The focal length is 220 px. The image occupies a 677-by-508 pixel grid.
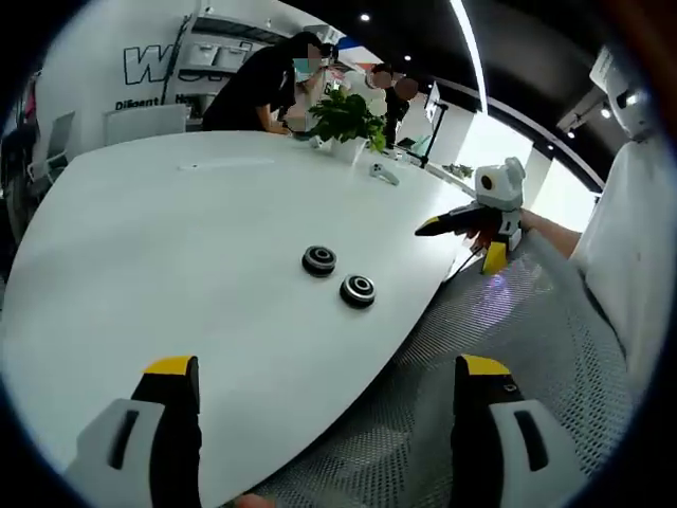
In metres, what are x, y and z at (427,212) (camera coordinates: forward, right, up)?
(0.679, 0.310, 0.153)

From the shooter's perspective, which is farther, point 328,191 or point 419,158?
point 419,158

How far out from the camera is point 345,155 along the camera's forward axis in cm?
88.5

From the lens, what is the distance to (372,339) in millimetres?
224

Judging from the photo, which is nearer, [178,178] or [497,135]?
[178,178]

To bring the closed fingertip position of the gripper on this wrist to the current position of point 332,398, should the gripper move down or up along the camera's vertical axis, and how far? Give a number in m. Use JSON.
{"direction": "down", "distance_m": 0.058}

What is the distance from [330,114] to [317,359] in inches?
35.49

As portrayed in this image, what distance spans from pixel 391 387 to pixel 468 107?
617.8cm

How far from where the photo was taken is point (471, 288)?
0.965 ft

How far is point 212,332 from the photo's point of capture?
17.1cm

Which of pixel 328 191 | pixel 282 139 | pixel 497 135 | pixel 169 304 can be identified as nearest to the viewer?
pixel 169 304

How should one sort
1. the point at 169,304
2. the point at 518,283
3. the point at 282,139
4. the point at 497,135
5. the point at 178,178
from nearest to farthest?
the point at 169,304
the point at 518,283
the point at 178,178
the point at 282,139
the point at 497,135

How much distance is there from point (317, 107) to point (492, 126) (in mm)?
5454

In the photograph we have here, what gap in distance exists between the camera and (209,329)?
17.3cm

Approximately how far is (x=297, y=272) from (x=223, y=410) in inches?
7.12

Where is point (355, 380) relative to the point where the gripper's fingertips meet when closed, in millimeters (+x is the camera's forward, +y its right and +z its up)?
(64, 16, -52)

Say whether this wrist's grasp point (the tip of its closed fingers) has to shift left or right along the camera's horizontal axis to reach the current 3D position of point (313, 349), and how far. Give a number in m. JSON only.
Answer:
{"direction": "left", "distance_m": 0.022}

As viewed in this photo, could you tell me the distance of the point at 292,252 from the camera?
299 mm

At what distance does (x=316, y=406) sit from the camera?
15.1cm

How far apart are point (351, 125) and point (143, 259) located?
84.6 cm

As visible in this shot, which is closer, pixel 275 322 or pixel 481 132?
pixel 275 322

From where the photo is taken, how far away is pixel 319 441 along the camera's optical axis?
13.0 centimetres

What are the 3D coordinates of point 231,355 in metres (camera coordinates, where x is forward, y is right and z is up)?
(0.162, -0.087, -0.082)

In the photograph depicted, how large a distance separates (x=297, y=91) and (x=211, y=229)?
126.0 cm

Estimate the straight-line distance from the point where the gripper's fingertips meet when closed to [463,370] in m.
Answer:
0.067

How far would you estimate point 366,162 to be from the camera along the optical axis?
41.80 inches

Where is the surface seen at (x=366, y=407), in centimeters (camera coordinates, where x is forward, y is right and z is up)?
(16.4, 2.9, -13.2)
